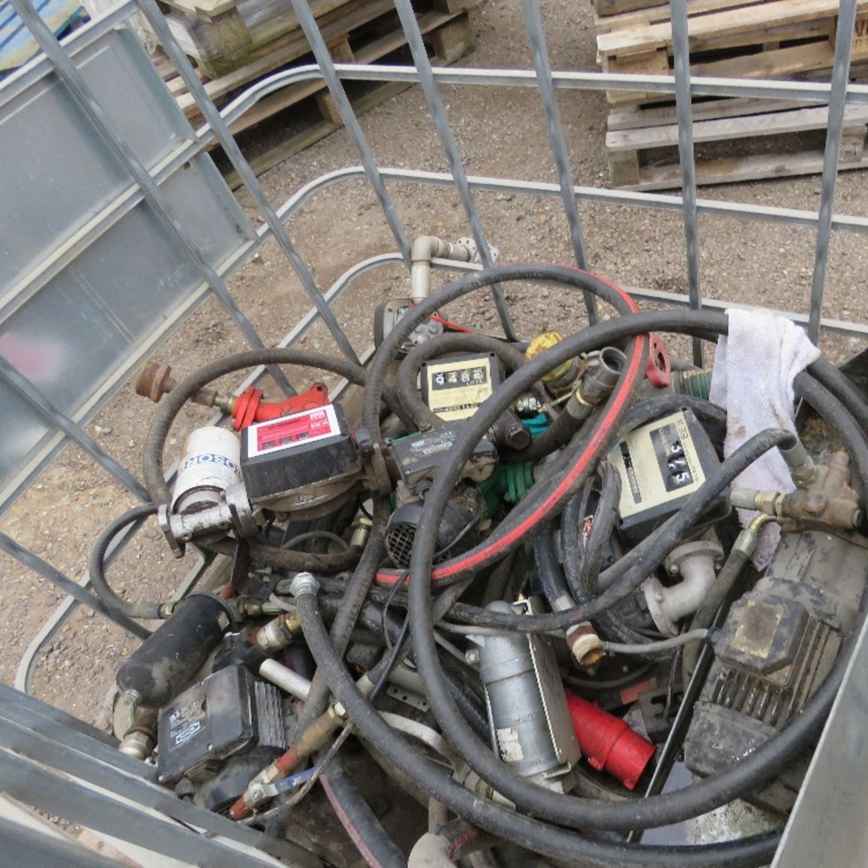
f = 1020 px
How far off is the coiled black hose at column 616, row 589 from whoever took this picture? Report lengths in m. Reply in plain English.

From the lens, the coiled black hose at column 616, row 589 is about 1.03 m away.

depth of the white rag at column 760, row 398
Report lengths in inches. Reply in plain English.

The white rag at column 760, row 398 appears at a camera distance of 46 in.

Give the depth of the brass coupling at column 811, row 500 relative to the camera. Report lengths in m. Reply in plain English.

Along the camera's viewing axis, the brass coupling at column 811, row 500 is 1.00 m out.

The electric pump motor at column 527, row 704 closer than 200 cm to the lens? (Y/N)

Y

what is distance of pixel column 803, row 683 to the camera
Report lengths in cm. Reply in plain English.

From the viewpoint of this photo, pixel column 803, row 683 is 93 cm away.

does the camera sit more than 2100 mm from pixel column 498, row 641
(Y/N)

N

